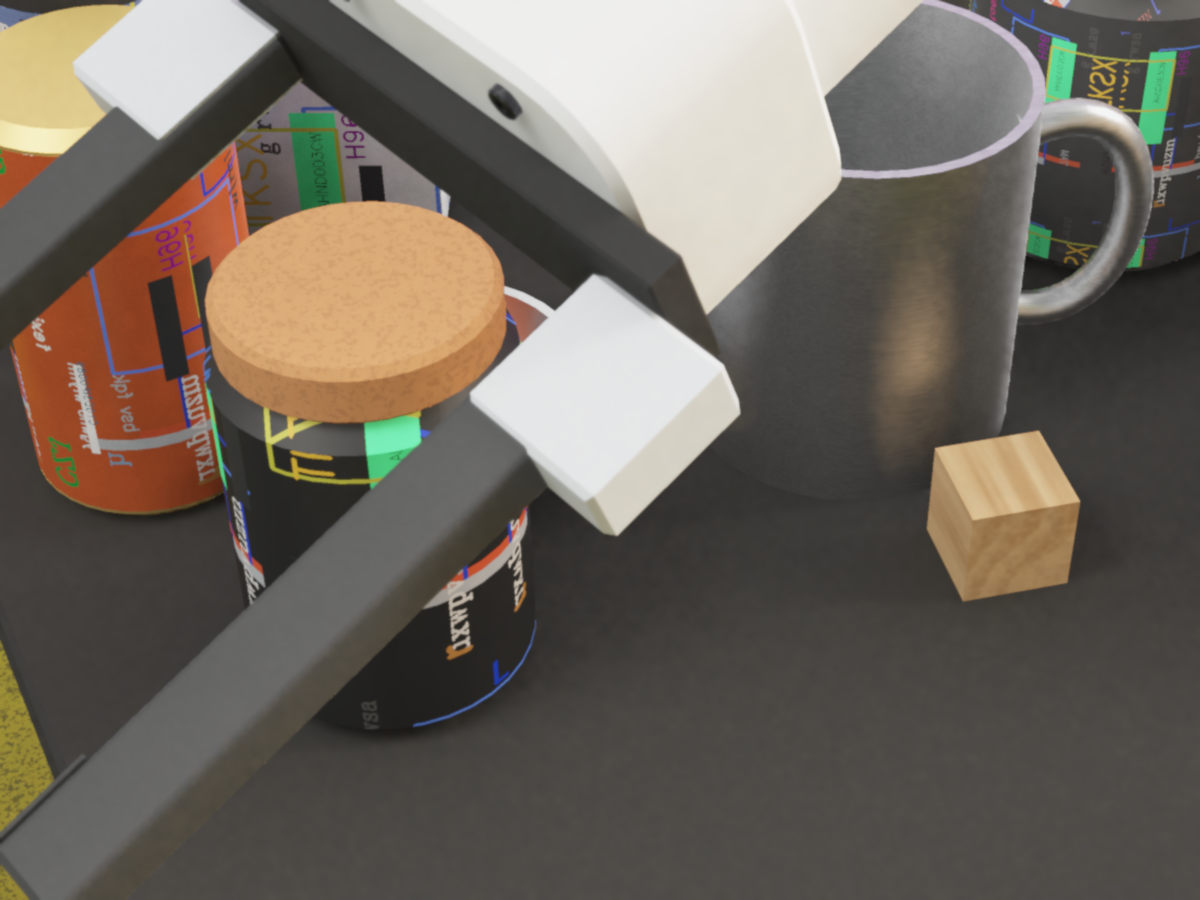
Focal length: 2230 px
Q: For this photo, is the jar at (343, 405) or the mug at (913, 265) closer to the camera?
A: the jar
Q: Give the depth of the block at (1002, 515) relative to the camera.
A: 21.7 inches
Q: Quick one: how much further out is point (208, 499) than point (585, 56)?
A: 13.1 inches
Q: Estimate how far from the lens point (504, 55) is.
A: 10.6 inches
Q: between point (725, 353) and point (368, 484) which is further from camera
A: point (725, 353)
